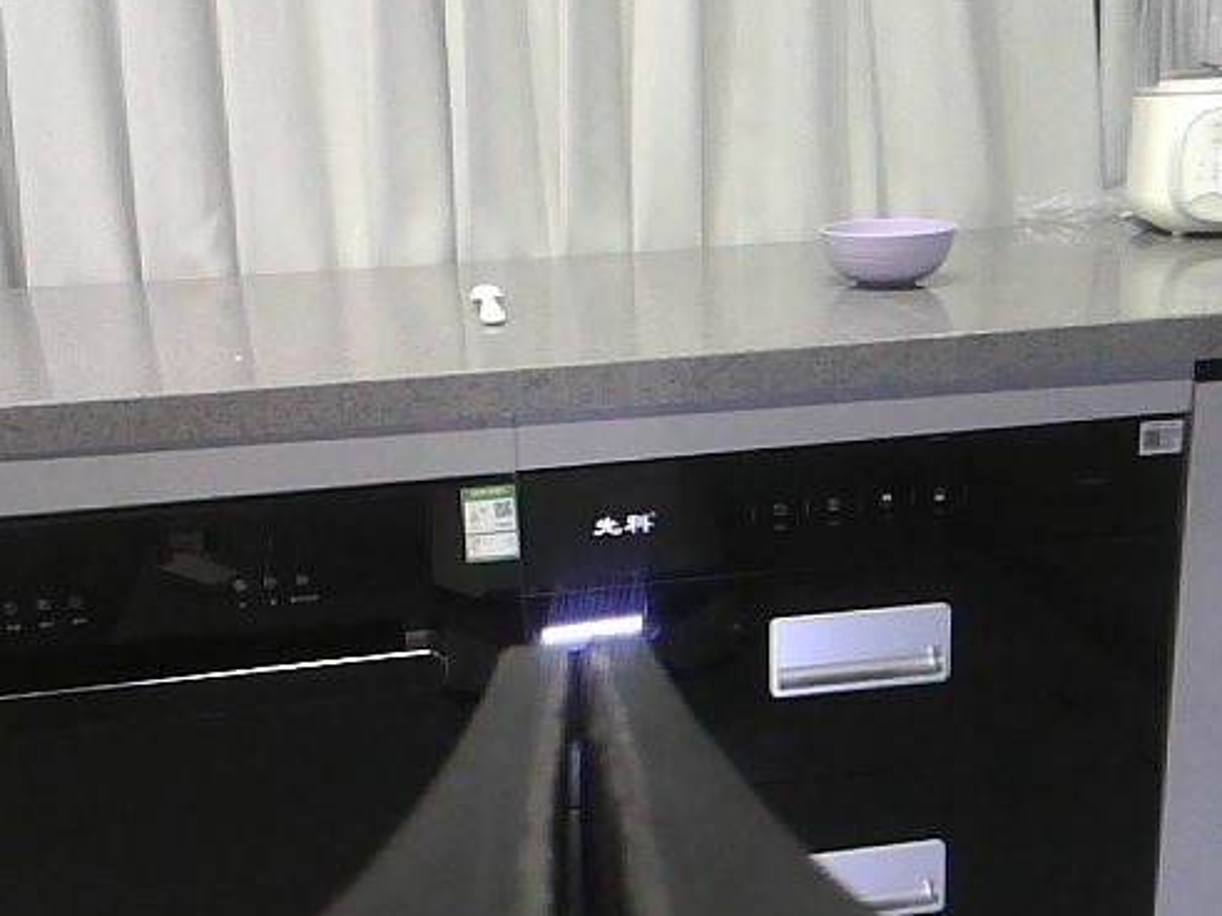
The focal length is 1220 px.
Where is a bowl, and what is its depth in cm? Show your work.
Position in the image: (879, 252)
Edges: (827, 252), (946, 252)
Size in the image = 946 - 827 = 119 px
Real size: about 11.4 cm
Depth = focal length * real size / size in the image = 1220 * 11.4 / 119 = 116.9 cm
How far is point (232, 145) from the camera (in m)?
1.521
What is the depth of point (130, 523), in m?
0.972
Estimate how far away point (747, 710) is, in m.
1.088
